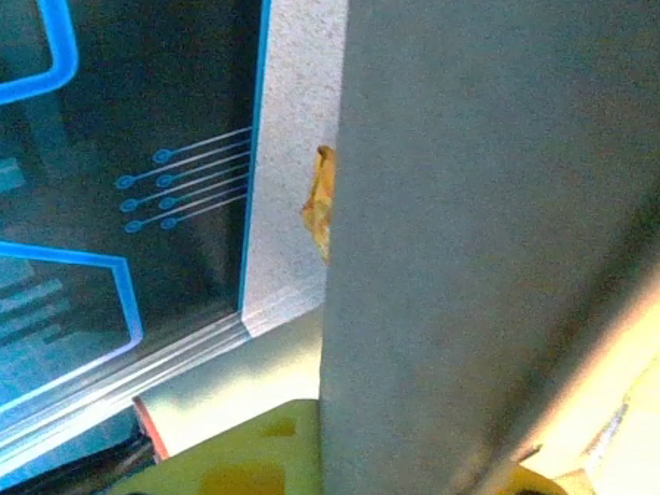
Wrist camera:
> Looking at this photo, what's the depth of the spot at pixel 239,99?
54.5 centimeters
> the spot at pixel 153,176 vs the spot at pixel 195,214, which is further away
the spot at pixel 195,214
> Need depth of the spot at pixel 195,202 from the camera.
63.4 centimeters
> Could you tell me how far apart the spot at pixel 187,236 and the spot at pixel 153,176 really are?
13.2 centimeters
